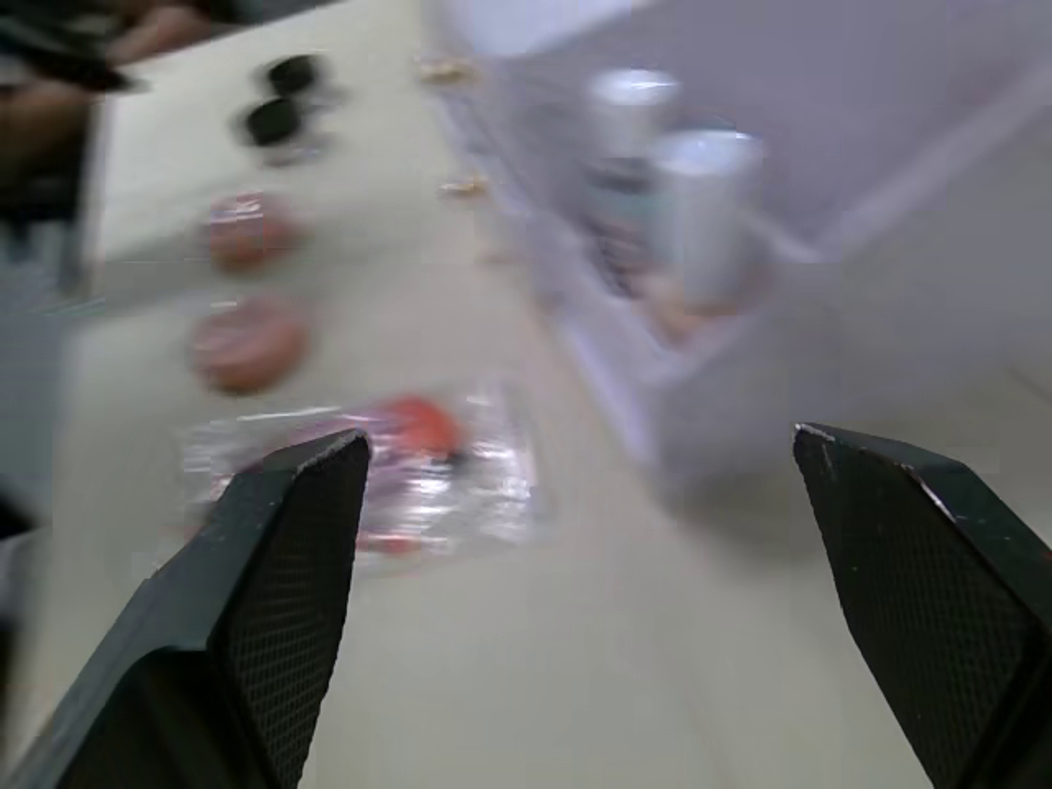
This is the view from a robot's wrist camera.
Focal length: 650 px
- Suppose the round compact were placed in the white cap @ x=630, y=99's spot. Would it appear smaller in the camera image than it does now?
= no
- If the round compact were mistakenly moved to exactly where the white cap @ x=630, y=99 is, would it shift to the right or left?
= right
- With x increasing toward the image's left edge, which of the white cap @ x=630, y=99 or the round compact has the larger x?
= the round compact
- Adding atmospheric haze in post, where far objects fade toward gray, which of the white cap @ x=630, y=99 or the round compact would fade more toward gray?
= the round compact
